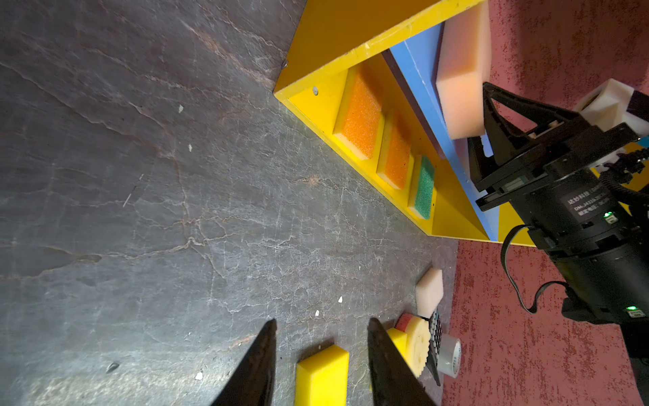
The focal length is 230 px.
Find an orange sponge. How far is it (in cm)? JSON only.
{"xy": [357, 129], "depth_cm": 30.8}
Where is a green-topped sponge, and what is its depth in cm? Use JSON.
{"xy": [420, 200], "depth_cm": 46.7}
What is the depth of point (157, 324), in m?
0.175
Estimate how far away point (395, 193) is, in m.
0.434
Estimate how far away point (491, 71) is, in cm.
48.6
